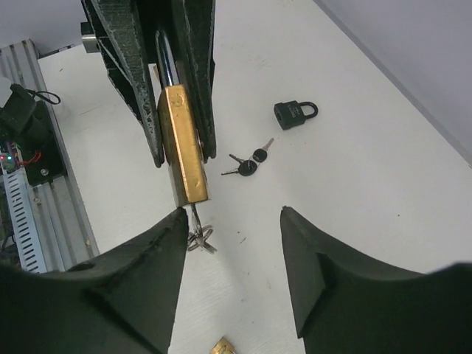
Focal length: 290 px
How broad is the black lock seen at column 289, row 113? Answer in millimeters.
52 mm.
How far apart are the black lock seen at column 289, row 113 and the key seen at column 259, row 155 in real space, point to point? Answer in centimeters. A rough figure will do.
11 cm.
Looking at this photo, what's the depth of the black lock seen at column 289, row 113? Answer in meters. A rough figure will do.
0.58 m.
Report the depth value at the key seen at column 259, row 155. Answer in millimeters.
567 mm.
